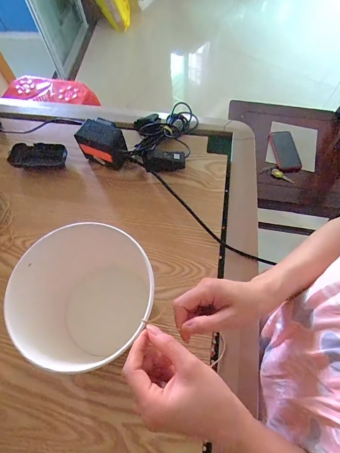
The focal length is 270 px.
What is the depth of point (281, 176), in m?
0.919
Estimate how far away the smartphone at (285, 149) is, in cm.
92.8
